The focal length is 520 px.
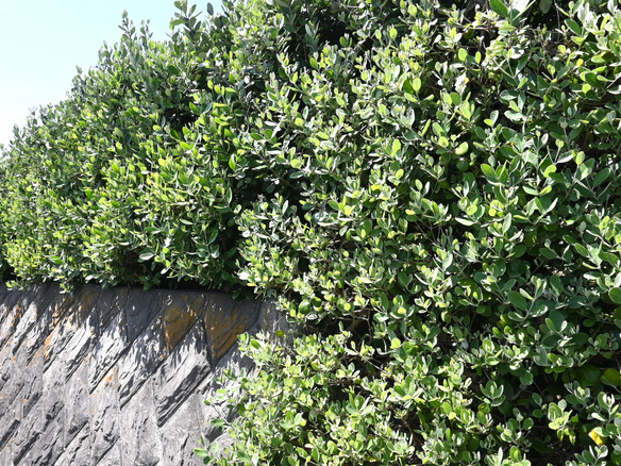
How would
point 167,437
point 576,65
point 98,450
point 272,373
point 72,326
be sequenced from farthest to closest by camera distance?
1. point 72,326
2. point 98,450
3. point 167,437
4. point 272,373
5. point 576,65

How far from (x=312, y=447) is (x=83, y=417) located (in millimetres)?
2578

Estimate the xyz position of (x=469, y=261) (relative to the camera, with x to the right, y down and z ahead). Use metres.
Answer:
(0.62, 0.11, 2.02)

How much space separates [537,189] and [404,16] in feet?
3.99

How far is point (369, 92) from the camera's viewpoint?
8.05 feet

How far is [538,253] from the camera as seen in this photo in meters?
1.96

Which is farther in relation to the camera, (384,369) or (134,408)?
(134,408)

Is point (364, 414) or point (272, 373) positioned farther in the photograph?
point (272, 373)

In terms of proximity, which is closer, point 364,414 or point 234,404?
point 364,414

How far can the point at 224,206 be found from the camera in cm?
307

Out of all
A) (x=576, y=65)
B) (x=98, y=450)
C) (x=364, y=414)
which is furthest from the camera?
(x=98, y=450)

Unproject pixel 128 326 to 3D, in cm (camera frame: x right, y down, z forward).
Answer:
(-141, 72, 397)

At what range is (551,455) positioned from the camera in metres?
2.01

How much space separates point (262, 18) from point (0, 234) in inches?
200

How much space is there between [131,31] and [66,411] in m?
3.31

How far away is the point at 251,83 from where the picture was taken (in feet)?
10.5

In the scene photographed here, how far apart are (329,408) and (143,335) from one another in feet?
6.10

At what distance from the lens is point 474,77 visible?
2191 millimetres

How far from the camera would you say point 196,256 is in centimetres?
331

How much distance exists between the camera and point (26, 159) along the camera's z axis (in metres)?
6.14

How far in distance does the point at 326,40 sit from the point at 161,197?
53.8 inches

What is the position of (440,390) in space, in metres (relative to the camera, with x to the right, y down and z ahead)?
(0.53, 0.64, 2.10)

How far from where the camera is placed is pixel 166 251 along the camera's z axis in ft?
10.9
